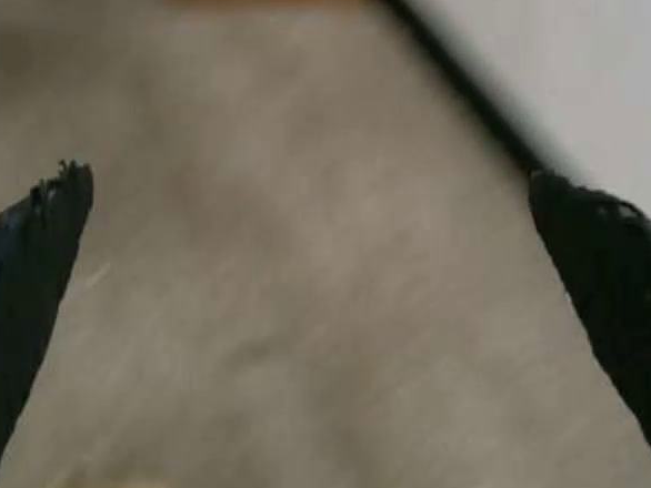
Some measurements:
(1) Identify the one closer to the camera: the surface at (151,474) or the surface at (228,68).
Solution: The closer one is the surface at (151,474).
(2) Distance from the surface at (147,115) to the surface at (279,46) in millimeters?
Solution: Straight line: 195 mm.
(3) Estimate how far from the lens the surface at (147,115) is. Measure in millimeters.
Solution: Somewhere near 471 mm.
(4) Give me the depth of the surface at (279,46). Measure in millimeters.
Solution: Around 610 mm.
